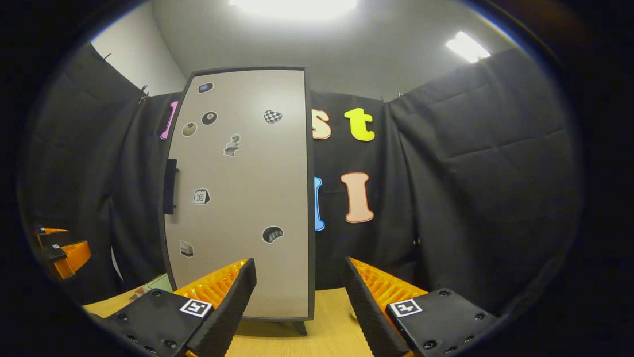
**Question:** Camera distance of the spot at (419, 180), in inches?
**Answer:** approx. 31.7 inches

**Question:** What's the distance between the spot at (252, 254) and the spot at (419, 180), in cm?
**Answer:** approx. 80.9 centimeters

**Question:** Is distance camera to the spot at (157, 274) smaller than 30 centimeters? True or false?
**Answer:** false

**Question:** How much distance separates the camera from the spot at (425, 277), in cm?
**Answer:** approx. 65.1 centimeters

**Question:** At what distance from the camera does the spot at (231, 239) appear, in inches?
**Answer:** approx. 13.9 inches

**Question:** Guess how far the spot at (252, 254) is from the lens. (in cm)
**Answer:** approx. 35.5 centimeters

